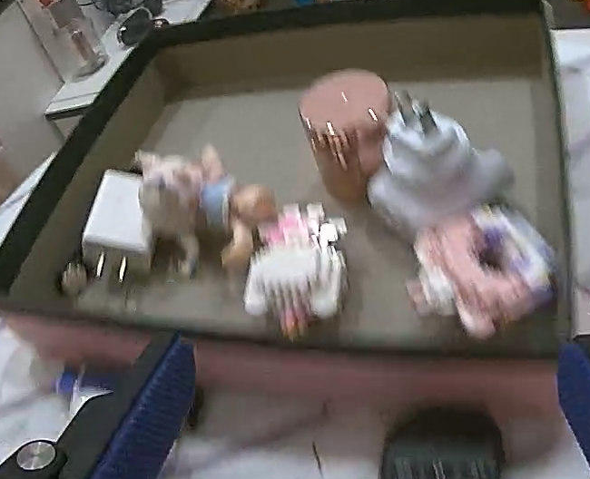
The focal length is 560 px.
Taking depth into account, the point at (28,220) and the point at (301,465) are 20.4 centimeters apart.
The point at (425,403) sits 20.5 centimeters from the camera.
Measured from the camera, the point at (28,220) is 30.1 centimeters away.
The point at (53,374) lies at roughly 29.0 centimeters from the camera.
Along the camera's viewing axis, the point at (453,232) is 23.0 centimeters out.
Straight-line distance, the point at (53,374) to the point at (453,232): 22.7 centimeters.
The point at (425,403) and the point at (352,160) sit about 12.6 centimeters from each other.
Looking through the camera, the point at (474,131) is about 30.2 centimeters away.
